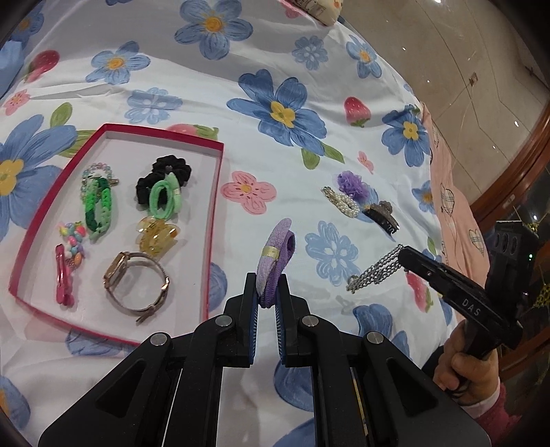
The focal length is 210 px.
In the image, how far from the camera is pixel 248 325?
0.078 metres

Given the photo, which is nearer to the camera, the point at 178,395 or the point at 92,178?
the point at 178,395

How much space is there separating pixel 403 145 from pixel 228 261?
0.748 metres

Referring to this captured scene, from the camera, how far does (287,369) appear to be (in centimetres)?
15.6

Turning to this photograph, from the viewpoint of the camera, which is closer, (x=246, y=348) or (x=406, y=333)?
(x=246, y=348)

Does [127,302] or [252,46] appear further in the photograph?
[252,46]

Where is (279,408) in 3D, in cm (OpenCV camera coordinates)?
(1.3, 16.5, 13.9)

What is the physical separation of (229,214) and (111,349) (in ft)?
0.682

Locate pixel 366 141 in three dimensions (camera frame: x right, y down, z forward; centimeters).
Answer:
(34.3, -28.7, 61.9)

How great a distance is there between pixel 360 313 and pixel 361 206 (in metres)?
0.276

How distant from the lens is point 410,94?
0.635 meters

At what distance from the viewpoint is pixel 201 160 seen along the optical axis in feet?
1.007

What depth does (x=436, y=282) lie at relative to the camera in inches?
5.66

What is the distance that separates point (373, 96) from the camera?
55.6cm

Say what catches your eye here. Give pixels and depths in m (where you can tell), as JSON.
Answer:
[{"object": "green bracelet", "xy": [98, 206]}, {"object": "pink clip", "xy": [64, 277]}, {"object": "watch", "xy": [138, 285], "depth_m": 0.171}, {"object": "purple hair tie", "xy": [275, 256]}, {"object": "red tray", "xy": [209, 213], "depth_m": 0.254}, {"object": "silver chain", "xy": [375, 272]}]

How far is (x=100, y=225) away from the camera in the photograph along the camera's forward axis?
178mm

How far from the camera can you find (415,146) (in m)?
0.610

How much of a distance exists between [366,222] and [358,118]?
40.9 cm
